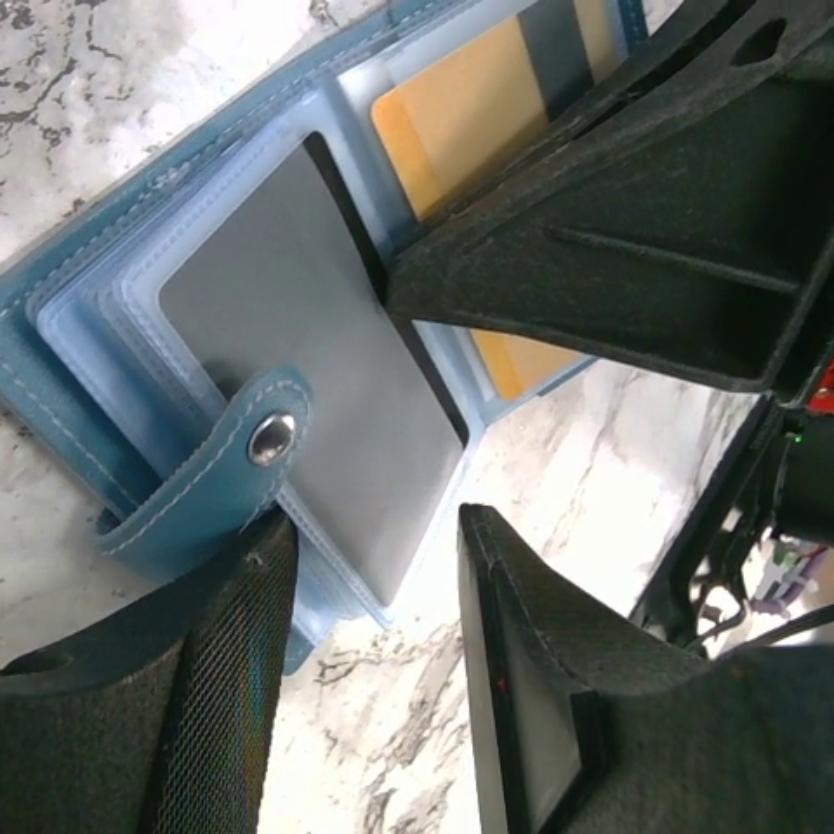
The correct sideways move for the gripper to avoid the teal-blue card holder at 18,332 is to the right.
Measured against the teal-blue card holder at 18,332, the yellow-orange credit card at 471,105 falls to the right in the image.
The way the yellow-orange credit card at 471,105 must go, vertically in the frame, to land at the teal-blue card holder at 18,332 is down.
